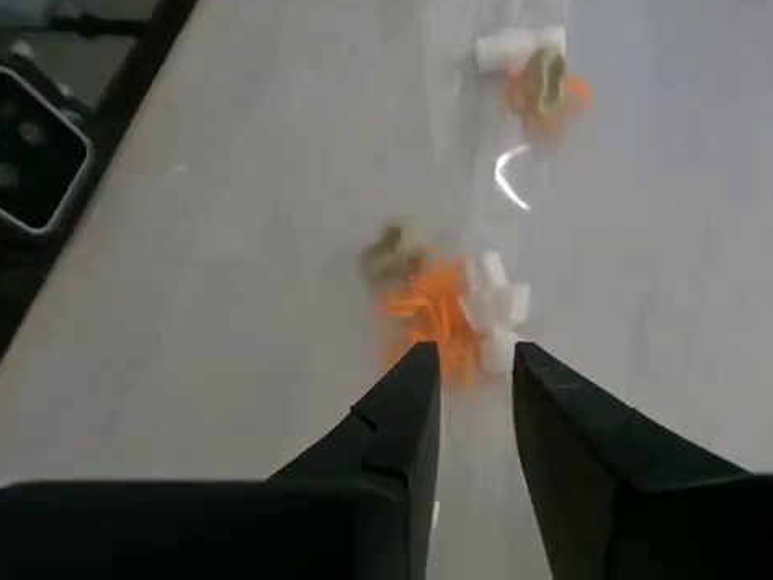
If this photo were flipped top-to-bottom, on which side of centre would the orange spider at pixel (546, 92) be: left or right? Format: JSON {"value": "right"}
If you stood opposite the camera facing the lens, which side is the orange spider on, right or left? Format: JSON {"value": "left"}
